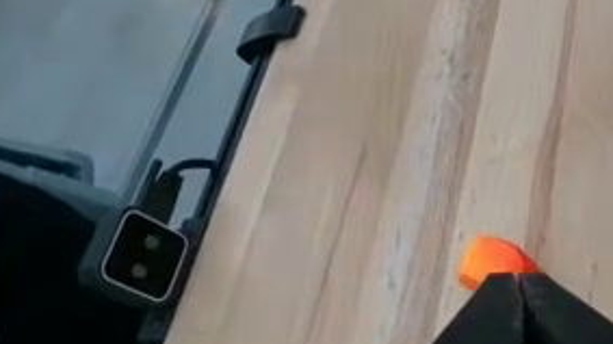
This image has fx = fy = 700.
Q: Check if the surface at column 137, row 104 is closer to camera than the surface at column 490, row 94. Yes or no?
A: No
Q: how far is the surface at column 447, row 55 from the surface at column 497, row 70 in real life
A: 4 cm
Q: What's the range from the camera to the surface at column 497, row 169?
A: 32 cm
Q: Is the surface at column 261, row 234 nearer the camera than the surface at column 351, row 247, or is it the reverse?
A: The surface at column 351, row 247
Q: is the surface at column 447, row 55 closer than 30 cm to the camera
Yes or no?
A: No
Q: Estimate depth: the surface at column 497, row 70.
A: 35 cm
